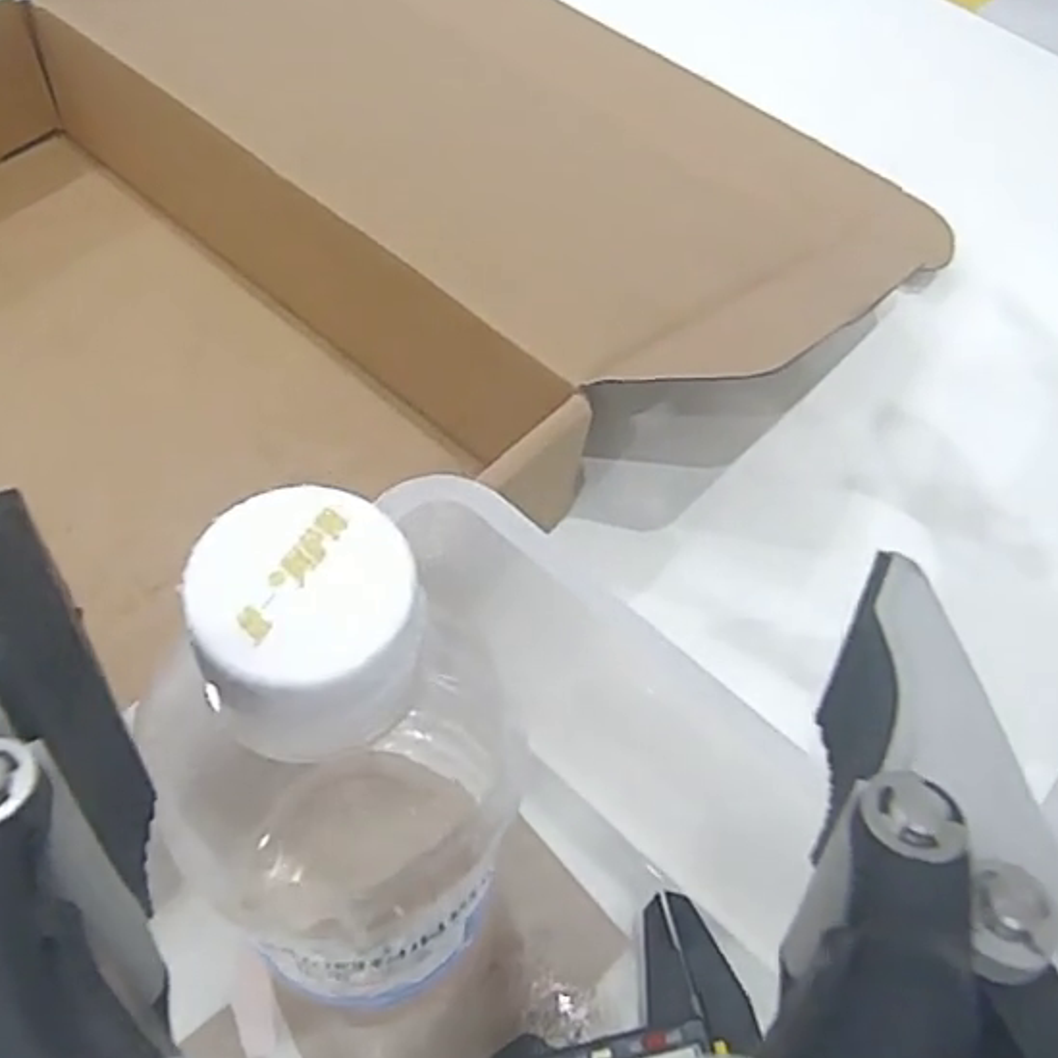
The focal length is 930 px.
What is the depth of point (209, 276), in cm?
39.4
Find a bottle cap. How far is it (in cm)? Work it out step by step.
Pixel: (301, 611)
Endpoints: (274, 490), (341, 757)
Size in pixels = √((341 - 274)² + (757 - 490)²) = 275 px
Actual size ≈ 3.6 cm
Depth = focal length × actual size / size in pixels = 930 × 3.6 / 275 = 12.2 cm
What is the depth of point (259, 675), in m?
0.11
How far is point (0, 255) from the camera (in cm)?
39.6
